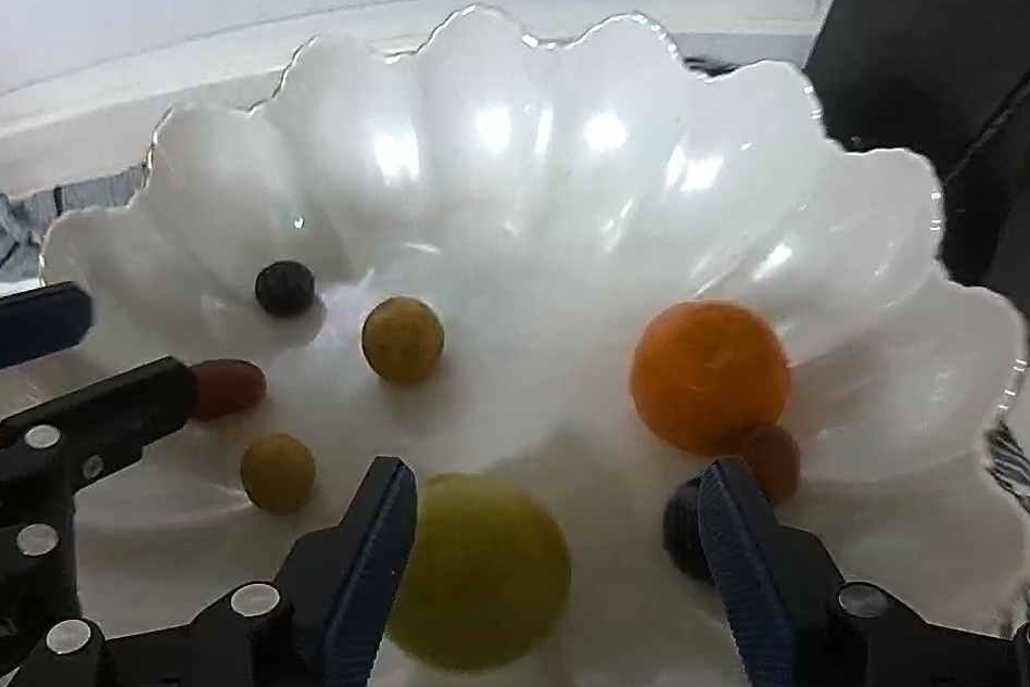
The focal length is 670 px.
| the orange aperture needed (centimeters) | 4.4 |
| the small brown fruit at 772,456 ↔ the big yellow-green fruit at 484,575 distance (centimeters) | 7.7 |
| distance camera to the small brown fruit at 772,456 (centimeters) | 15.9 |
